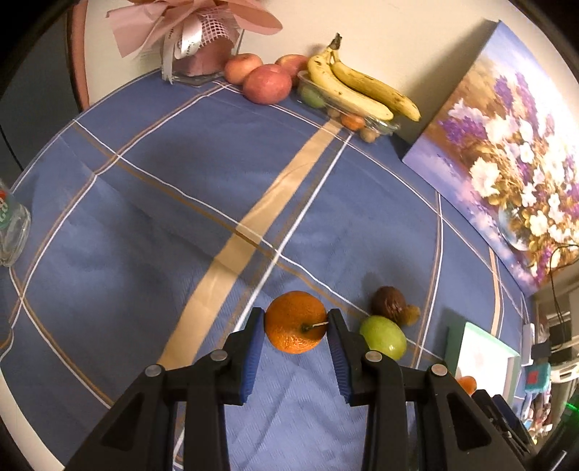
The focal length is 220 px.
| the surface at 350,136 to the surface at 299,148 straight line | 0.11m |
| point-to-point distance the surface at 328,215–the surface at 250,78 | 0.25m |
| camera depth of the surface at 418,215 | 0.29m |
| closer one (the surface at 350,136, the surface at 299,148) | The surface at 299,148 |
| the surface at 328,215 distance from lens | 0.24m |
